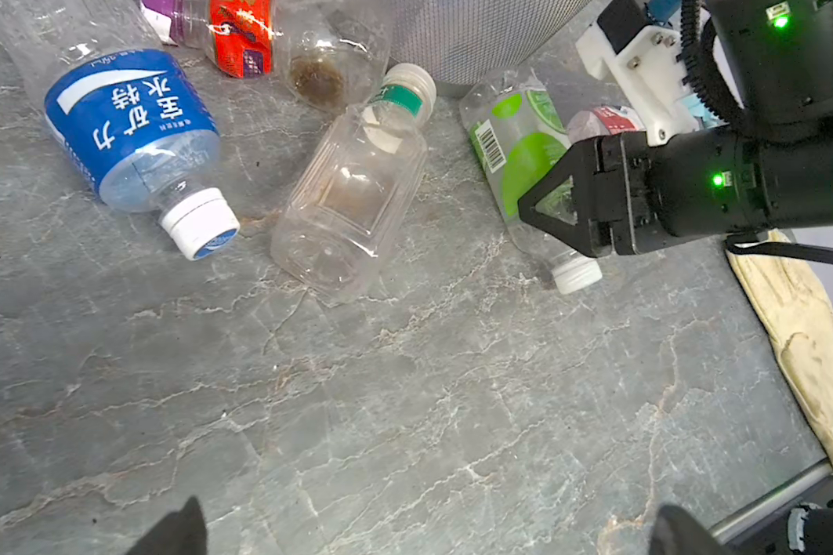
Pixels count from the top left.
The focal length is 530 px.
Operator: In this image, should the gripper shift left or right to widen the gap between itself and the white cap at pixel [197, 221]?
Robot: right
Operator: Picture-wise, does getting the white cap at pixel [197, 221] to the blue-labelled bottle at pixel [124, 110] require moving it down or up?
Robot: up
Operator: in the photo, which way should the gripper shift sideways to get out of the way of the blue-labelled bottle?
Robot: right
